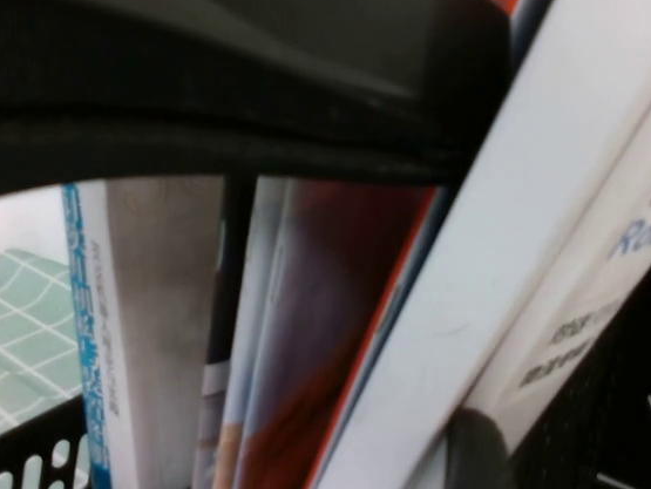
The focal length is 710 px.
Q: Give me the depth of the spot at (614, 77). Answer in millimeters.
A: 79
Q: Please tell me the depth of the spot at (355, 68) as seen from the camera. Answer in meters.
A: 0.077
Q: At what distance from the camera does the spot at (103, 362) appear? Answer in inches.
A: 8.6
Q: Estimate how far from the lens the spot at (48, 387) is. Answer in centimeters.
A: 48.1
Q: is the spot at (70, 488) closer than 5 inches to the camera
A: no
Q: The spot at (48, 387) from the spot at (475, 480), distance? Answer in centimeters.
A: 44.8
